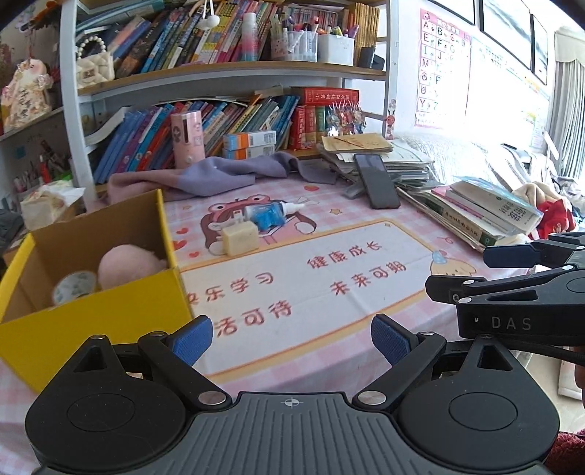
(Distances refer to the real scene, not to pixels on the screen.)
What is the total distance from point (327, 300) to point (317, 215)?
237 millimetres

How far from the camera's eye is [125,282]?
0.287 m

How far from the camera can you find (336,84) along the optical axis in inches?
37.67

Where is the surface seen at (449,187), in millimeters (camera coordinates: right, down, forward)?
(351, -147, 529)

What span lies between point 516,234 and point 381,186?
0.326m

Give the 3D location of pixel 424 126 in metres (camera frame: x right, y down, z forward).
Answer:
(0.704, -0.678, 1.229)

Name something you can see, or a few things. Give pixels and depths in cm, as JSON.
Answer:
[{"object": "beige block", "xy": [240, 238], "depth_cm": 41.2}, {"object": "yellow cardboard box", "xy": [91, 322], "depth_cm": 18.3}, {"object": "pink plush ball", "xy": [126, 265], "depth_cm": 29.0}, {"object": "blue-and-white tube", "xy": [269, 215], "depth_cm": 48.2}, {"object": "tape roll", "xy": [75, 287], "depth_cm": 30.9}]

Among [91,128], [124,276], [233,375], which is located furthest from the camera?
[91,128]

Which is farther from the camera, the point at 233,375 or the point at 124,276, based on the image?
the point at 124,276

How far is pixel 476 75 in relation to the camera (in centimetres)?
114.7

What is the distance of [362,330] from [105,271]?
0.327 m

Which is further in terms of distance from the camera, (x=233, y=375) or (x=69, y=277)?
(x=69, y=277)

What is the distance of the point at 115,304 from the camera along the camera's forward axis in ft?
0.621

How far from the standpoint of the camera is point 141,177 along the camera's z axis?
0.556m

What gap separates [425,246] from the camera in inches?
17.89

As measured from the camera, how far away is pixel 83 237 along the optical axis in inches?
12.58

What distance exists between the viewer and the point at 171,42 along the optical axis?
1.686 ft

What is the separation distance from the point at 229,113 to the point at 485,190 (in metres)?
0.690
